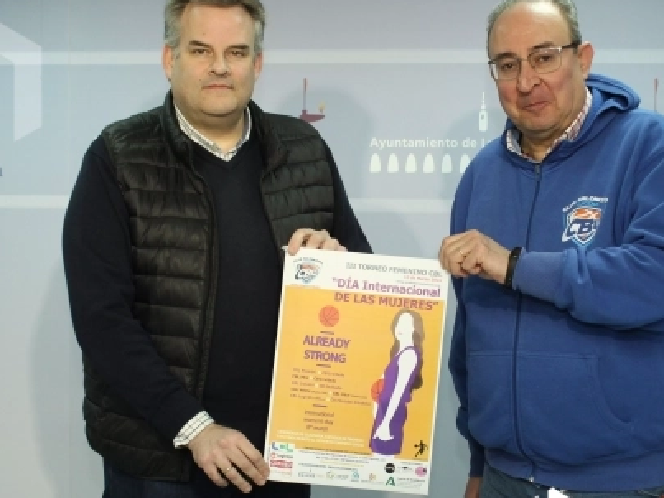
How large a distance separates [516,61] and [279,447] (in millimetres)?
986

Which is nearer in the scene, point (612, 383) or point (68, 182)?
point (612, 383)

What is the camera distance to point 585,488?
6.39 feet

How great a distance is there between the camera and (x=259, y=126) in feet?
7.52

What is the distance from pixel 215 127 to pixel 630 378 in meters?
1.07

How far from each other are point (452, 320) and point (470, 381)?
3.79 feet

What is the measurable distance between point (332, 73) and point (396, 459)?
5.04ft

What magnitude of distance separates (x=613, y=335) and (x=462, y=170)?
1337 mm

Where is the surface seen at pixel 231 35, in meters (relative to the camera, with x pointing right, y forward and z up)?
(-0.22, 2.14, 0.47)

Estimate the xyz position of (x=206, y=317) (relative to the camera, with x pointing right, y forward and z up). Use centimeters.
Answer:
(-28, 212, -15)

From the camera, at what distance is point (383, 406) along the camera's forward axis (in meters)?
2.15

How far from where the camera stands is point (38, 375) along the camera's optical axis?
135 inches

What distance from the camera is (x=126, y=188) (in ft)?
7.00

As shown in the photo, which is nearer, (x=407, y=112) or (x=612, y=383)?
(x=612, y=383)

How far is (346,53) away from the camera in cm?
323

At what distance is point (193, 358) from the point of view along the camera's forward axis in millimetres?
2114

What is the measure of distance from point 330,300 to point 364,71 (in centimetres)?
129

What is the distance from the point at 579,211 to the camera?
1.96 metres

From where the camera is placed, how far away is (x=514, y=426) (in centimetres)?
198

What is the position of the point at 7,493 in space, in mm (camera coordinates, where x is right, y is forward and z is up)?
(-1161, 3453, -876)

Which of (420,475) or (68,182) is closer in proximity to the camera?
(420,475)
